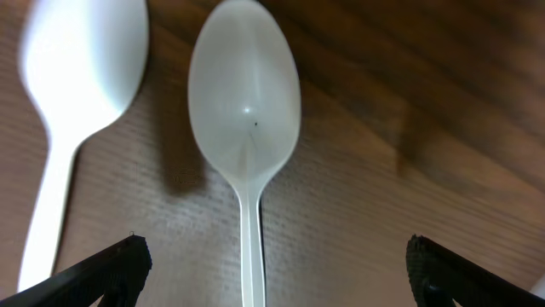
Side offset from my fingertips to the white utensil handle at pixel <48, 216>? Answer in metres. 0.100 m to the left
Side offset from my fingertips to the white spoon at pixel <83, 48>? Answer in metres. 0.066 m to the left
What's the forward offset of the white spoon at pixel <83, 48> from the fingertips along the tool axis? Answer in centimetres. 3.2 cm
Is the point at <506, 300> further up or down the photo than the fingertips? down
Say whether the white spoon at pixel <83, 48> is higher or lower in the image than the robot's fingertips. higher
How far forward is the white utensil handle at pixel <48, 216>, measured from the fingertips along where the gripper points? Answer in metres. 0.026 m
